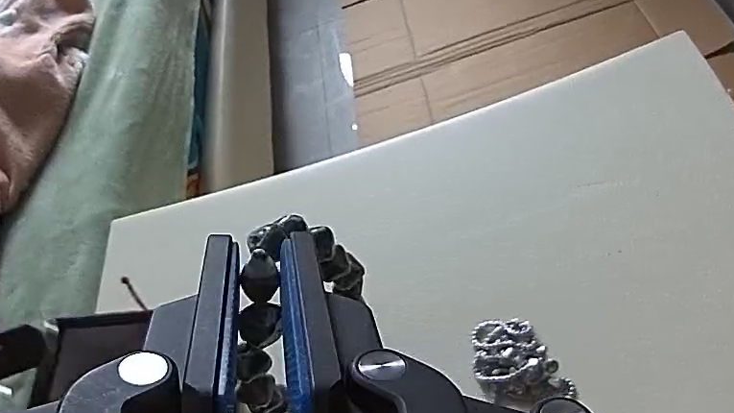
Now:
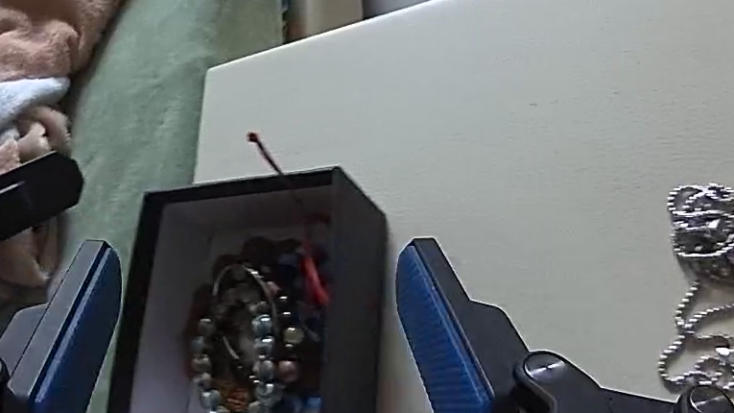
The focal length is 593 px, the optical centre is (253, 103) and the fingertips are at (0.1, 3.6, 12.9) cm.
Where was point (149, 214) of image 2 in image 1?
[55, 335]
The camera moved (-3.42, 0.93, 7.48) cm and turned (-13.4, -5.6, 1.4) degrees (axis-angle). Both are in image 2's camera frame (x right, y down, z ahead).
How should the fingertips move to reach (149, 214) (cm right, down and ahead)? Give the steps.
Match in image 1: (55, 335)
Lens distortion: too large to triangulate
Depth ≈ 28.1 cm
Right of the camera ≈ -5.1 cm
Down from the camera ≈ 5.4 cm
From the fingertips = (right, down, depth) − fingertips = (-5.1, 5.4, 28.1) − (0.1, 3.6, 12.9) = (-5.2, 1.8, 15.2) cm
If I closed now, would that point be between the fingertips? no
